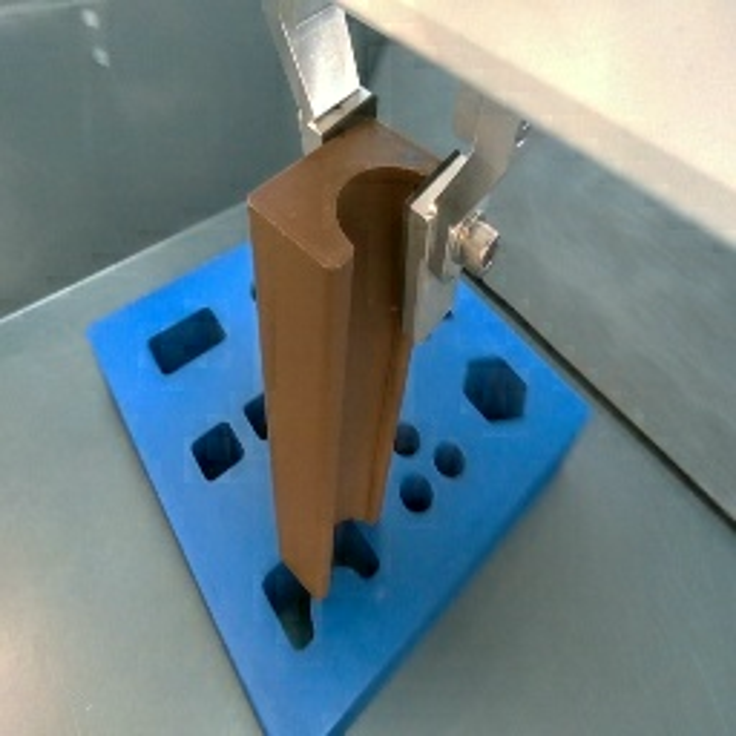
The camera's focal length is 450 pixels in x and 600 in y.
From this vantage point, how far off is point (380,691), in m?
The depth is 0.236 metres.
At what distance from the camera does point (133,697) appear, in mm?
225 millimetres.
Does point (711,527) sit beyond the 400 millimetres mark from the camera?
No
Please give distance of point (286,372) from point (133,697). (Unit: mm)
approx 182 millimetres
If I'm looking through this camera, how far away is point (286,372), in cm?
13.1 centimetres or so.
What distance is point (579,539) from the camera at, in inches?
About 11.4 inches.
